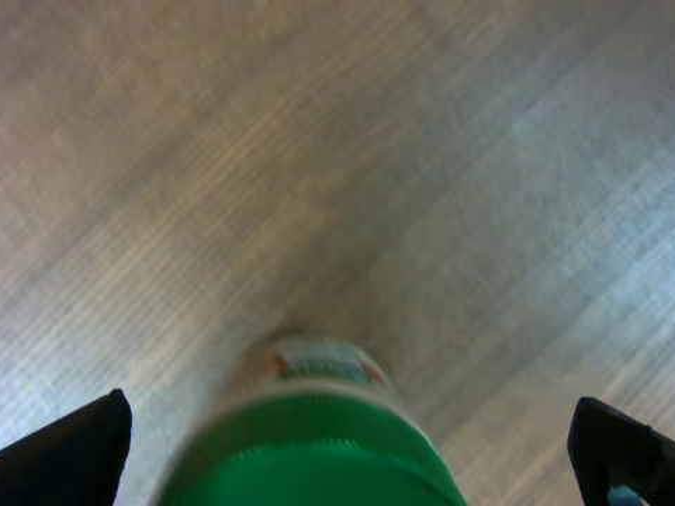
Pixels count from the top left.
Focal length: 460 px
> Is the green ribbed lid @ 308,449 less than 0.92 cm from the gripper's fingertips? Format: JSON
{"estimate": false}
